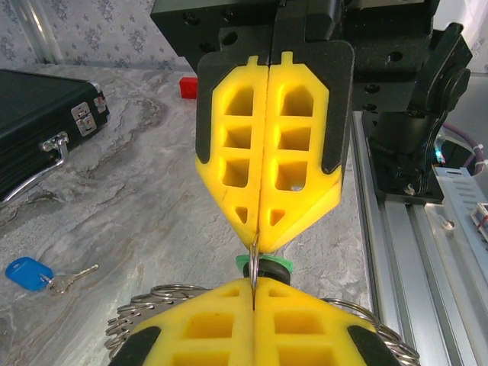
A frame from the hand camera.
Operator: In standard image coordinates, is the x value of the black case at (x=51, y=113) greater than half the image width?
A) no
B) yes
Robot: A
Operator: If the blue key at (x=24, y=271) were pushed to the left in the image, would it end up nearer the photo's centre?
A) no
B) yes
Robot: A
